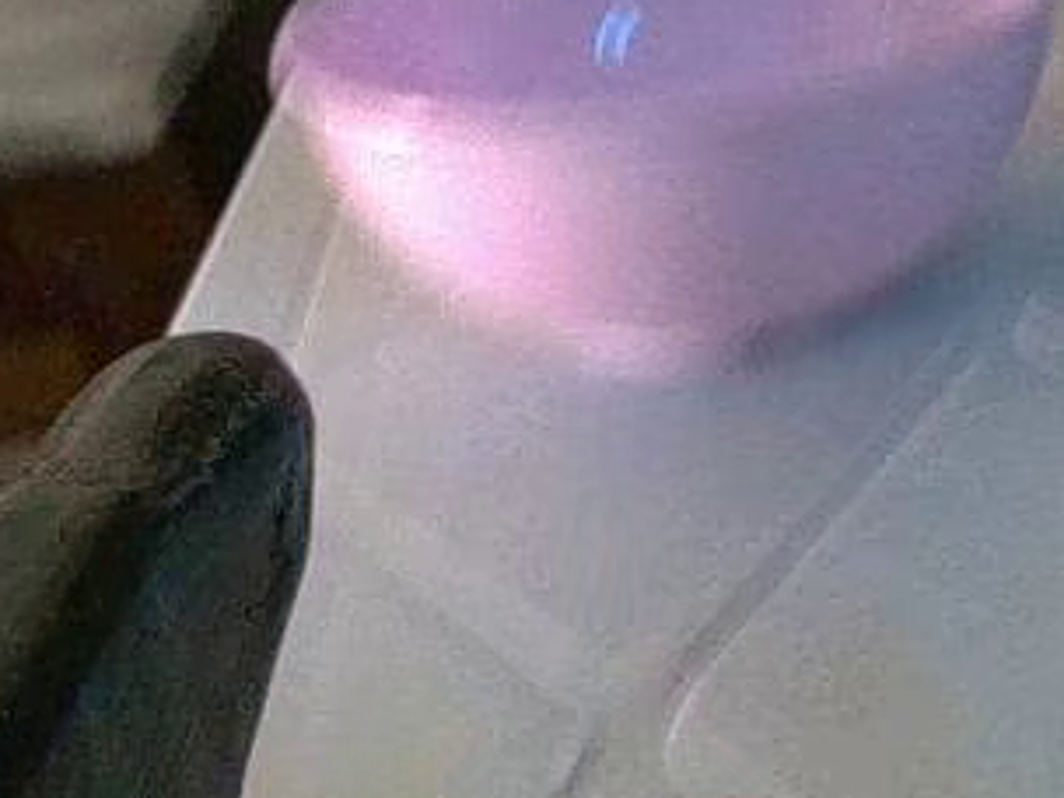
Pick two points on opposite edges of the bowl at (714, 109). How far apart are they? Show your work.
Real size ≈ 11.7 cm
Edges: (360, 219), (1053, 6)
Apparent size = √((1053 − 360)² + (219 − 6)²) = 725 px
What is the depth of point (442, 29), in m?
0.287
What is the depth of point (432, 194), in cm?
21.7
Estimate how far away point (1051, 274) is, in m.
0.267
